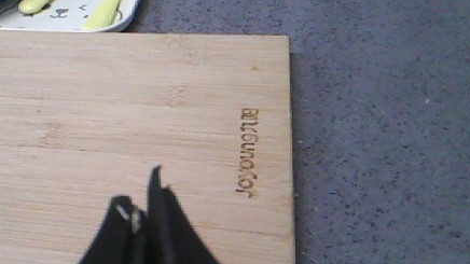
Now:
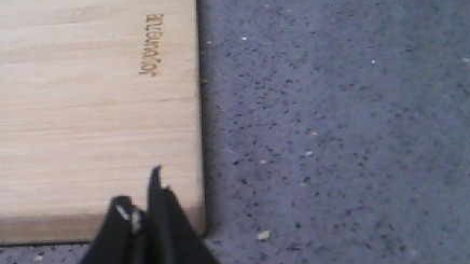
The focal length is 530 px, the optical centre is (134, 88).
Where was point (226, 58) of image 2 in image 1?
[317, 167]
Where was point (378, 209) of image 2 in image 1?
out of view
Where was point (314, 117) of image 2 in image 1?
out of view
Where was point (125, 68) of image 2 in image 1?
[223, 181]
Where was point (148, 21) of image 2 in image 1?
[243, 117]
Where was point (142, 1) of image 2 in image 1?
[237, 87]
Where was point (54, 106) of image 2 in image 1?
hidden
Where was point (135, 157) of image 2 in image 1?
out of view
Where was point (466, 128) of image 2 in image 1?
out of view
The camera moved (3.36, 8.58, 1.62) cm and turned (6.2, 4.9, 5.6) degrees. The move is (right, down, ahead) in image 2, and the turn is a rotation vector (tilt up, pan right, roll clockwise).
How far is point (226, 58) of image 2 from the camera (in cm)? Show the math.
Same point in image 1: (317, 167)
Lens distortion: small
With the camera's turn undone = (317, 167) rotated by (-6.2, -4.9, -5.6) degrees = (280, 208)
Disparity in y = 208 - 58 = 150 px
Pixels from centre = 208 - 88 = 120 px
Depth = (focal length * move down - pixels from centre * move ahead) / disparity = (530 * 8.58 - 120 * 1.62) / 150 = (4547.4 - 194.4) / 150 = 4353 / 150 = 29.0 cm
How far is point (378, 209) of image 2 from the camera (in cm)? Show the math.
Same point in image 1: out of view, so can't triangulate
Depth ≈ 18.8 cm
